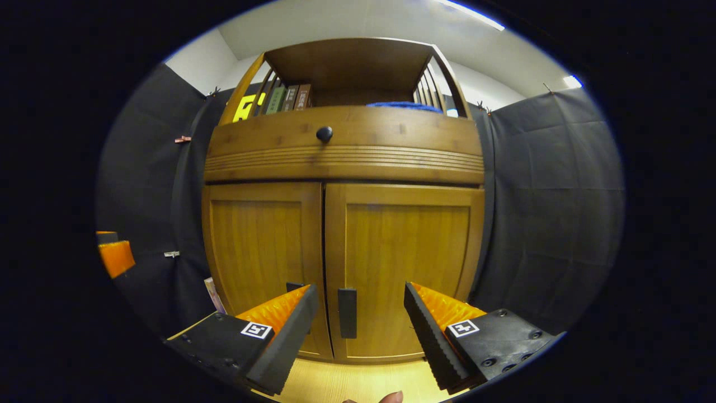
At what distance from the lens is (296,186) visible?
0.256m

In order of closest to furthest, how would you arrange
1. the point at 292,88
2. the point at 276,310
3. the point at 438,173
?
1. the point at 276,310
2. the point at 438,173
3. the point at 292,88

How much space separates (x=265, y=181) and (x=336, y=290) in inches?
9.04

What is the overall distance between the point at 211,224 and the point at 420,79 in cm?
86.8

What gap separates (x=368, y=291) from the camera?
255mm

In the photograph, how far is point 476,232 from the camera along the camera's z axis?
245mm

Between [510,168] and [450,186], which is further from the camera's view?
[510,168]

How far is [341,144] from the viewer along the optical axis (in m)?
0.254

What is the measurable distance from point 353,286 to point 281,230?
150 millimetres

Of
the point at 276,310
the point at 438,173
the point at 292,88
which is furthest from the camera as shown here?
the point at 292,88

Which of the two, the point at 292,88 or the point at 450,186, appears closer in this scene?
the point at 450,186

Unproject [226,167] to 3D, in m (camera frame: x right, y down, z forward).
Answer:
(-0.245, -0.081, 0.256)

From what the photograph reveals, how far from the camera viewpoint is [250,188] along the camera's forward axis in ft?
0.842

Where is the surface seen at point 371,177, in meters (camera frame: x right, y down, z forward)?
(0.018, -0.046, 0.252)

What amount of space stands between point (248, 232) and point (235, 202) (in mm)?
64

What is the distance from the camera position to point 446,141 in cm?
24.9

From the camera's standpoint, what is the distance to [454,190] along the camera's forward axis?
248mm

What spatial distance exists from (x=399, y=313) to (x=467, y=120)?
16.26 inches

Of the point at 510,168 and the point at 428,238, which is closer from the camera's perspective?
the point at 428,238

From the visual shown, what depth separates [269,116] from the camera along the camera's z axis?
10.25 inches

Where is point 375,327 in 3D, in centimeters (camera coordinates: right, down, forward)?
(3.0, 25.2, 25.5)

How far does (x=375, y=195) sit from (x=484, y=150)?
1026 millimetres

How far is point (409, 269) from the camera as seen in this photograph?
253 mm
